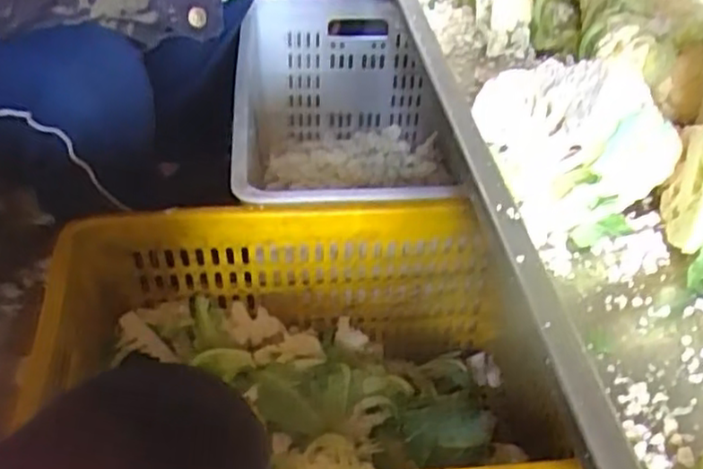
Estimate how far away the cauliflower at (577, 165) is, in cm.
51.5
